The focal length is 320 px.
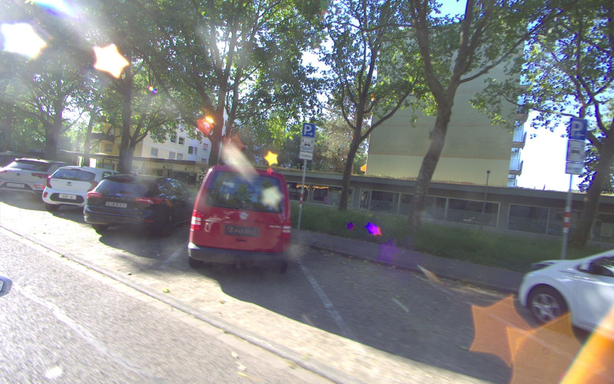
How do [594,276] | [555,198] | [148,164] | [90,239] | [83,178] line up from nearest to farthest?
[594,276], [90,239], [83,178], [555,198], [148,164]

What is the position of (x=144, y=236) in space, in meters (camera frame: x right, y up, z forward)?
(-4.14, -0.87, 7.96)

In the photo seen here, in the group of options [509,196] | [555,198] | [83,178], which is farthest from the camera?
[509,196]

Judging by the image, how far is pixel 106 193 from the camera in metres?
7.11

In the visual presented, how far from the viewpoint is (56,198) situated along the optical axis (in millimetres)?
9830

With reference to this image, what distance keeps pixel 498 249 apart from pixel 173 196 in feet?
32.4

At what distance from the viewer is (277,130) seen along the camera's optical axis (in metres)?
34.6

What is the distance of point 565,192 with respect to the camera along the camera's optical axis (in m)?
20.8

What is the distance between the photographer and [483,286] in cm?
647

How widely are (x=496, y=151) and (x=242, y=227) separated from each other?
2736 centimetres

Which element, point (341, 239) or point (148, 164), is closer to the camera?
point (341, 239)

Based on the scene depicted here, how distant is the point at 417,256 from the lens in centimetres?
884

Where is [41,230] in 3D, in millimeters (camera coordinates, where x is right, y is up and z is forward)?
(-6289, -676, 7443)

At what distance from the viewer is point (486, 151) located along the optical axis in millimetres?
26596

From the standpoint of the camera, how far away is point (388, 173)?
30547mm

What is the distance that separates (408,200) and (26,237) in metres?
31.0

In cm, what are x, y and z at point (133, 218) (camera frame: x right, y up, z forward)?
(-394, -39, 712)

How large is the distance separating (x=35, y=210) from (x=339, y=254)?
32.9ft

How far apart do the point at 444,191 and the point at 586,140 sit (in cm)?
2075

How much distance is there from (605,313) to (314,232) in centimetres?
838

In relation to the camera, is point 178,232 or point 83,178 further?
point 83,178

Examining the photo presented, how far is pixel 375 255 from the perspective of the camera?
27.4ft

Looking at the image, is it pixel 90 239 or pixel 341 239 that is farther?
pixel 341 239
